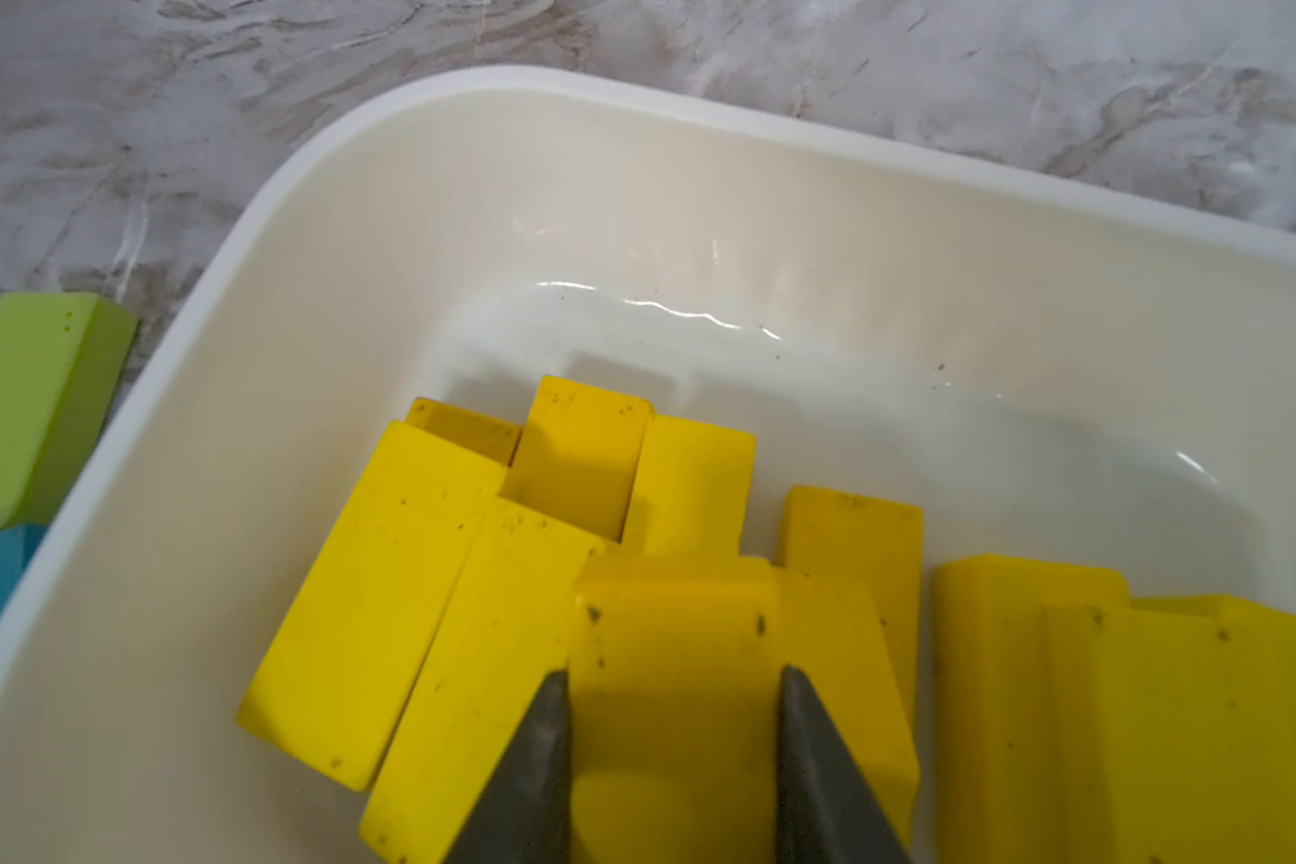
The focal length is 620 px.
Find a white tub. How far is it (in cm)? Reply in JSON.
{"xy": [1201, 402], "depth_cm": 13.6}
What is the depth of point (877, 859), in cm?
6.2
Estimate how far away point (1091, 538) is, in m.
0.145
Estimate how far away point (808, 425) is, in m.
0.158
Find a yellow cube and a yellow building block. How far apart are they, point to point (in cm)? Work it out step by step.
Yellow cube: pixel (698, 459), depth ≈ 13.1 cm
Yellow building block: pixel (341, 663), depth ≈ 11.6 cm
Gap in the image plane ≈ 7.5 cm
Depth gap = 13.1 − 11.6 = 1.5 cm
Total distance = √(gap in the image plane² + depth gap²) = √(7.5² + 1.5²) = 7.6 cm
